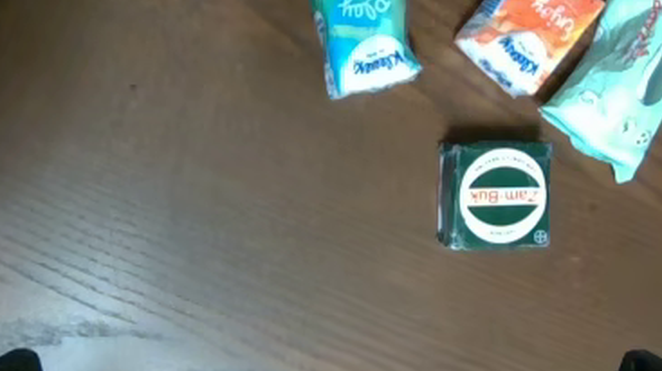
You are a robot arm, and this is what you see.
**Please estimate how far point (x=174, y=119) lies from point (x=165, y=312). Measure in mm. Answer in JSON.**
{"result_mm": 111}

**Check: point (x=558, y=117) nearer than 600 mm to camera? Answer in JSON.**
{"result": true}

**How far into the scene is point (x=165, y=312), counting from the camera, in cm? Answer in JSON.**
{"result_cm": 33.6}

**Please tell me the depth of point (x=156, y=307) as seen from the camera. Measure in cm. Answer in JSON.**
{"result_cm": 33.5}

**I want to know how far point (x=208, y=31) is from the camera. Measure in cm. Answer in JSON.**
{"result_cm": 32.9}

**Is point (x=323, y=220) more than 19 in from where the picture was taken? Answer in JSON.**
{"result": false}

